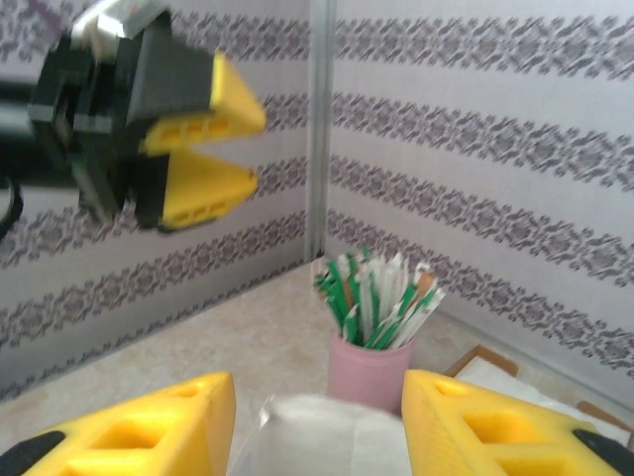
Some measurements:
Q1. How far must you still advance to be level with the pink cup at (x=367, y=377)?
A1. 27.7 centimeters.

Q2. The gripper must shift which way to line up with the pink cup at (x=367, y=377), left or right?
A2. Right.

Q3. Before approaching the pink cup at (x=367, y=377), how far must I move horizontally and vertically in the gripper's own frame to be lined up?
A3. Right 6.0 centimeters; down 27.3 centimeters.

